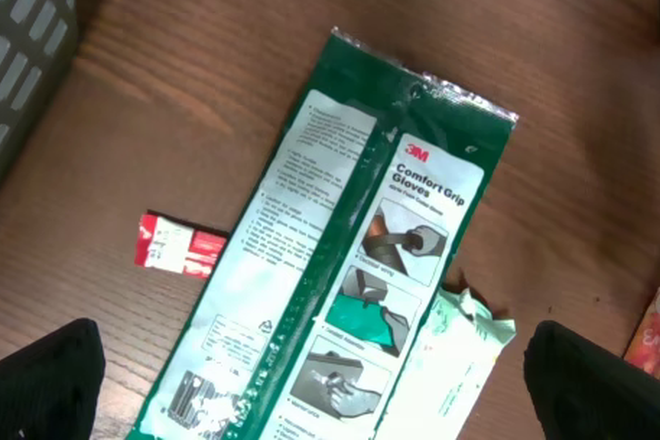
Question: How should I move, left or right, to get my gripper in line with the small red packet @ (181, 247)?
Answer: Left

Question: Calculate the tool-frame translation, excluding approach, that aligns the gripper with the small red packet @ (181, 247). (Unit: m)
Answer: 0.08 metres left / 0.10 metres down

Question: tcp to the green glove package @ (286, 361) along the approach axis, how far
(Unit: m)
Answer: 0.14 metres

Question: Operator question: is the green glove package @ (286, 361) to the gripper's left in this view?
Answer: Yes

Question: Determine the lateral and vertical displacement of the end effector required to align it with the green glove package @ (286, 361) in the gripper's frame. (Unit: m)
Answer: 0.01 metres left / 0.15 metres down

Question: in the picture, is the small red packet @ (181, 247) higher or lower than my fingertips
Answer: Higher

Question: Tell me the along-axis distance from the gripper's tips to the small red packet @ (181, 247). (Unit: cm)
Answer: 18 centimetres

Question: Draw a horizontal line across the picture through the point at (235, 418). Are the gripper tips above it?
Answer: Yes

